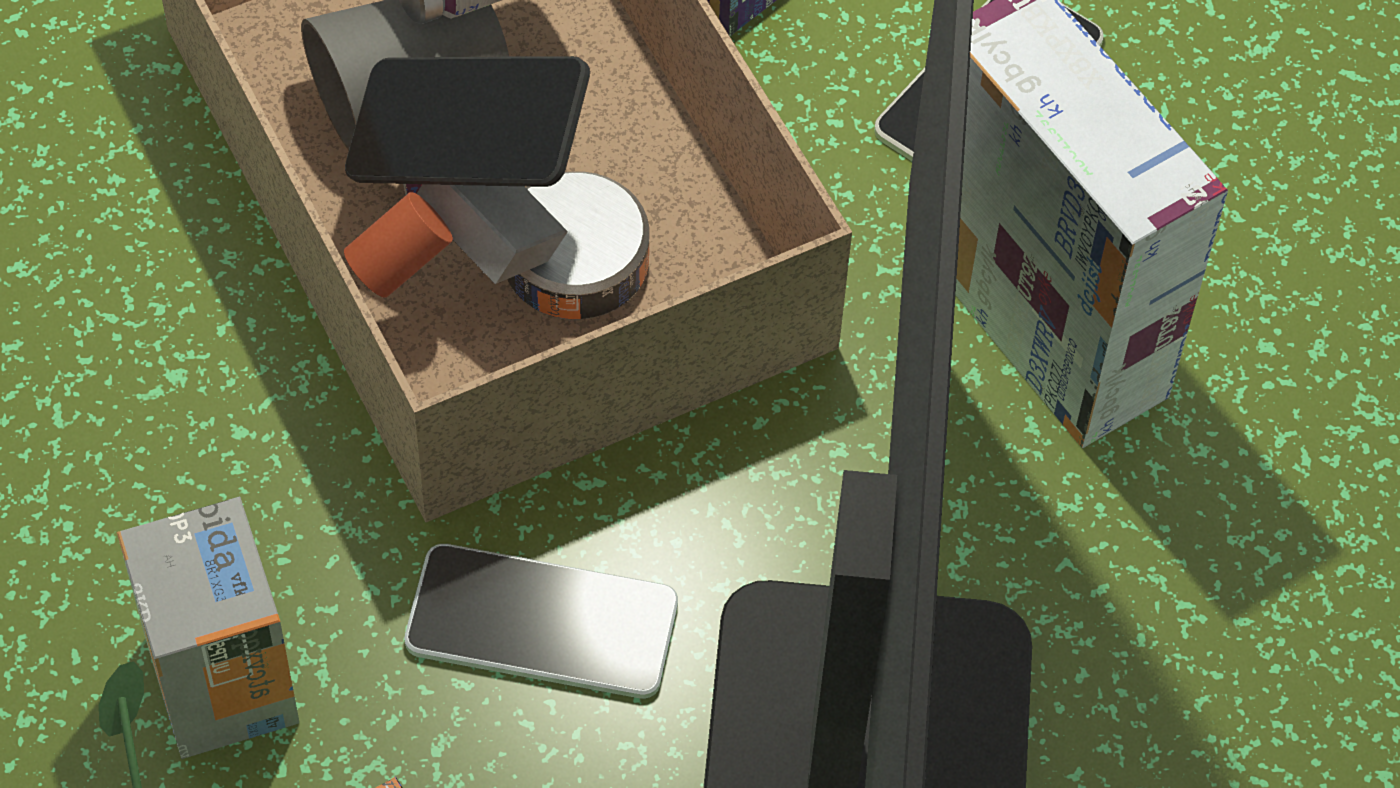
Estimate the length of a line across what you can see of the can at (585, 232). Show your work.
Actual span ≈ 8.8 cm
Opposite edges: (568, 319), (598, 174)
Span in the image = √((598 - 568)² + (319 - 174)²) = 148 px
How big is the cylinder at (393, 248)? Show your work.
Actual span ≈ 5.6 cm
Opposite edges: (359, 278), (436, 212)
Span in the image = √((436 - 359)² + (278 - 212)²) = 101 px
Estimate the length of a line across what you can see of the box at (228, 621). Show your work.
Actual span ≈ 6.5 cm
Opposite edges: (148, 645), (275, 608)
Span in the image = √((275 - 148)² + (645 - 608)²) = 132 px
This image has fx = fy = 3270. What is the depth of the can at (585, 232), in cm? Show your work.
Distance = focal length × actual span / span in the image = 3270 × 8.8 / 148 = 194.4 cm
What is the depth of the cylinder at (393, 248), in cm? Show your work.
Distance = focal length × actual span / span in the image = 3270 × 5.6 / 101 = 181.3 cm
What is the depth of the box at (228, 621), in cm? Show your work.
Distance = focal length × actual span / span in the image = 3270 × 6.5 / 132 = 161.0 cm
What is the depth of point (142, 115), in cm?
194.9
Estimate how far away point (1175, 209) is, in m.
1.677
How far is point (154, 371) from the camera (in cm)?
185.8
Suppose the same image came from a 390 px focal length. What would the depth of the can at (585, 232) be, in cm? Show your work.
Distance = focal length × actual span / span in the image = 390 × 8.8 / 148 = 23.2 cm
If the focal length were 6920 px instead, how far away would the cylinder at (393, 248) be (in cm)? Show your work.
Distance = focal length × actual span / span in the image = 6920 × 5.6 / 101 = 383.7 cm
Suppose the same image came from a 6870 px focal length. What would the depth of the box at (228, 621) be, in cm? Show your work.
Distance = focal length × actual span / span in the image = 6870 × 6.5 / 132 = 338.3 cm
